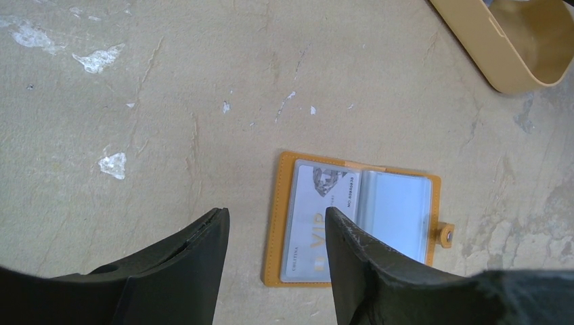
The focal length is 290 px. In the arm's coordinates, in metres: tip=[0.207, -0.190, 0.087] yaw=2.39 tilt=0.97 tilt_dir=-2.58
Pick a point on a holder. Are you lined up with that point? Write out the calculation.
Holder: pixel (400, 206)
Where the gripper would land if lowered straight down: (244, 207)
Offset right in the image ≈ 0.134 m
Offset up in the image ≈ -0.001 m
Image right, in the arm's axes = (cos(yaw), sin(yaw)) = (cos(2.39), sin(2.39)) = (-0.731, 0.683)
Image up, in the arm's axes = (-sin(yaw), cos(yaw)) = (-0.683, -0.731)
Move = offset right · image right + offset up · image up = 0.134 · (-0.731, 0.683) + (-0.001) · (-0.683, -0.731) = (-0.097, 0.092) m
Goal = tip + move = (0.207, -0.190) + (-0.097, 0.092) = (0.110, -0.098) m
Distance to move = √((-0.097)² + 0.092²) = 0.134 m
Lined up (within 0.02 m)? 0.134 ≥ 0.02, so no
